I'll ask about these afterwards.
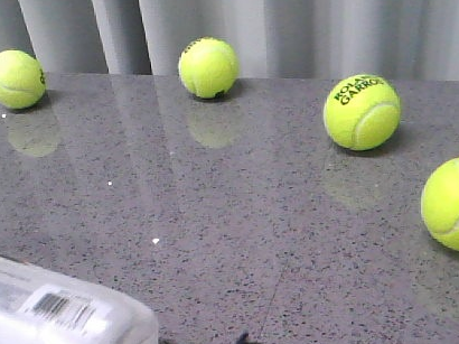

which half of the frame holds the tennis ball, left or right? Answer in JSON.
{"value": "right"}

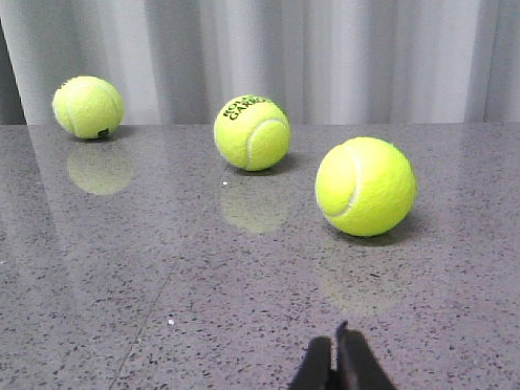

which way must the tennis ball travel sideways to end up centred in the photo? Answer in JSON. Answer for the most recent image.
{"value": "left"}

